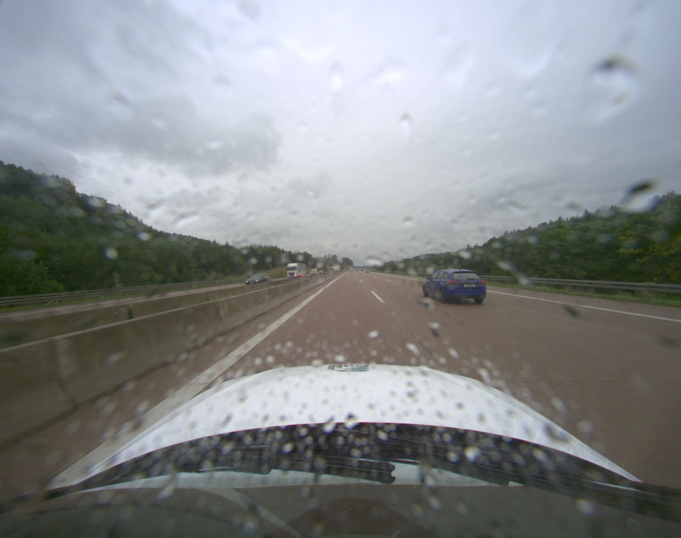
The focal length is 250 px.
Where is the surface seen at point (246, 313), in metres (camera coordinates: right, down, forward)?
(-3.01, 1.38, 7.81)

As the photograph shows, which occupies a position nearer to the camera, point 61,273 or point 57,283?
point 57,283

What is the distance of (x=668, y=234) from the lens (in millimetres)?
30345

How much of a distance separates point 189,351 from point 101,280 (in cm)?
4765

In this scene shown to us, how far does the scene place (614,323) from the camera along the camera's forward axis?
665cm

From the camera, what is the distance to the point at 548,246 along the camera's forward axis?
44218 millimetres

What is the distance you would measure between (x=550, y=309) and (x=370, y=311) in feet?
21.1

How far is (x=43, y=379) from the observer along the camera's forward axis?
265 centimetres

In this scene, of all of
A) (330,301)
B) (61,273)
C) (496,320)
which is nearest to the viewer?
(496,320)

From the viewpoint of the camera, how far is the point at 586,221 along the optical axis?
1702 inches

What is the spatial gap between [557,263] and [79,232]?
297 ft

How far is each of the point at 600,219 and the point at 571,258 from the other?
42.3 feet

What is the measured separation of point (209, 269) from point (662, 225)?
279 feet

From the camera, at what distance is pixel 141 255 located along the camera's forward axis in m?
48.1

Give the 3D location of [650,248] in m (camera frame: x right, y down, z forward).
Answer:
(42.68, -2.58, 35.69)

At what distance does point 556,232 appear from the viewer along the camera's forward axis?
43.8 meters

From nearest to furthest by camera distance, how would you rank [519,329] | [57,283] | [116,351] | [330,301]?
[116,351]
[519,329]
[330,301]
[57,283]

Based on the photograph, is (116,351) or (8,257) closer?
(116,351)

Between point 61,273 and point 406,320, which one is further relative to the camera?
point 61,273

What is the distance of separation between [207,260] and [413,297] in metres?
67.7

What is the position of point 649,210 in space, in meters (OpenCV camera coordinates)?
(41.69, -7.79, 34.90)

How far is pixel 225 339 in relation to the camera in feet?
18.5

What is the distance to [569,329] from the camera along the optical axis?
5.98 metres
